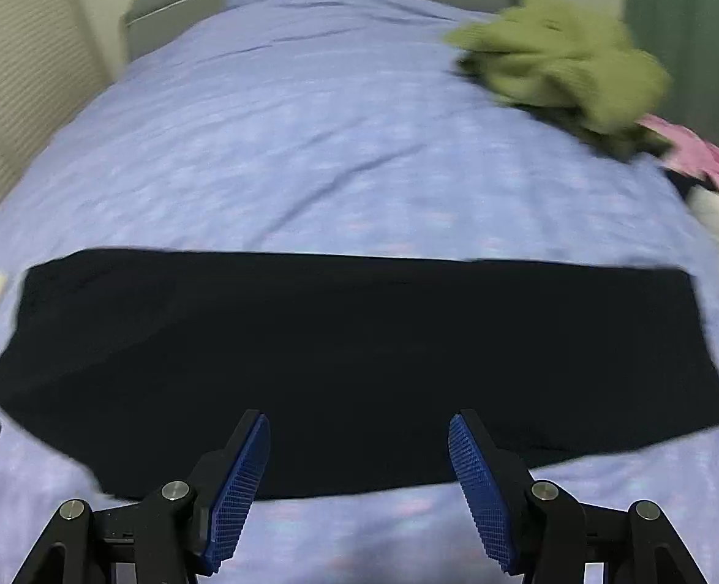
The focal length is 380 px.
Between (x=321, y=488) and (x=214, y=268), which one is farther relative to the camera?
(x=214, y=268)

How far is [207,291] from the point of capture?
14.93 inches

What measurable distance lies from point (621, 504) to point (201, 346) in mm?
412

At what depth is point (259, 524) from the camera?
25.6 centimetres

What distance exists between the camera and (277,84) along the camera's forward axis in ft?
2.290

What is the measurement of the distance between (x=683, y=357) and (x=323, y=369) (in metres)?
0.373

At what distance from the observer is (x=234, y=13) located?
3.419 feet

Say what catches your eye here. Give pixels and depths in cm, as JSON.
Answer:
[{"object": "black pants", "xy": [354, 365], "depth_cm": 32.3}, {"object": "purple bedsheet", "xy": [323, 138], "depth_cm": 54.3}]

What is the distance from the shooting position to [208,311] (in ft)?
1.193

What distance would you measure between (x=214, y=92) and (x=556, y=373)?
0.856 meters

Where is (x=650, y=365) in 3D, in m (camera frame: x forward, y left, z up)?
(0.285, -0.286, -0.068)

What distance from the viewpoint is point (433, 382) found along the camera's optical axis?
1.005ft

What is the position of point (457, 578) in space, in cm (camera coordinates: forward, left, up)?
(21.3, -7.3, -21.1)

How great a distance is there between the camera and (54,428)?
29.0cm

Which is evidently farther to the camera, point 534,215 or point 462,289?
point 534,215

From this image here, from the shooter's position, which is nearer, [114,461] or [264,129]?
[114,461]

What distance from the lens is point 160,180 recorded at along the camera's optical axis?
0.538 meters

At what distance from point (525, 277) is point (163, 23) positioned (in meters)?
1.865
